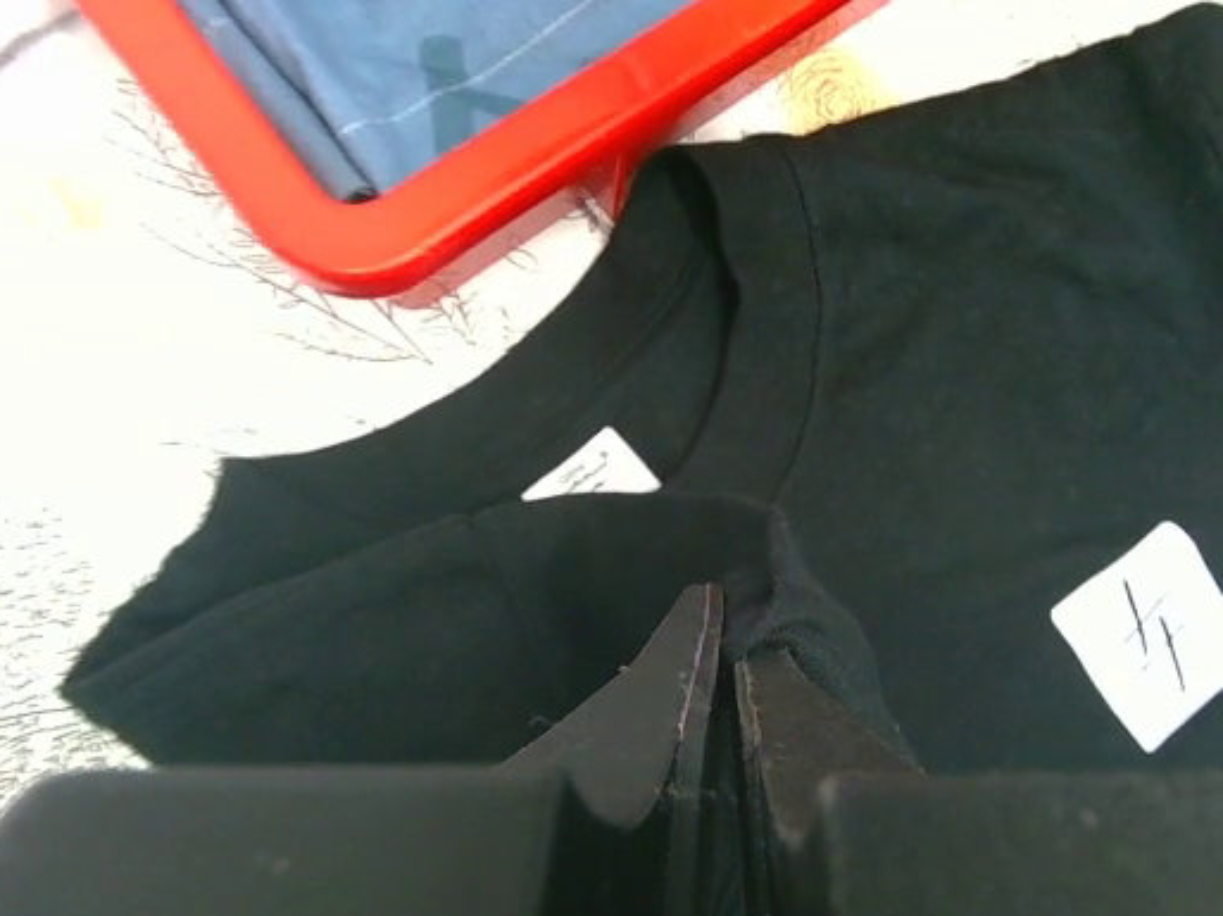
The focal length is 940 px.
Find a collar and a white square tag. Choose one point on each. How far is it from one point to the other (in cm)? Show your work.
Collar: pixel (772, 303), depth: about 26.0 cm
White square tag: pixel (1155, 634), depth: about 27.0 cm
Offset in the image plane: about 14.6 cm
Depth offset = 27.0 - 26.0 = 1.0 cm
Total distance = sqrt(offset in the image plane^2 + depth offset^2) = sqrt(14.6^2 + 1.0^2) = 14.6 cm
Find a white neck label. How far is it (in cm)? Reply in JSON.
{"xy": [593, 465], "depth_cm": 24.7}
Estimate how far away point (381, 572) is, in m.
0.229
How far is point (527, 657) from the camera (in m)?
0.232
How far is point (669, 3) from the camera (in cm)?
24.3
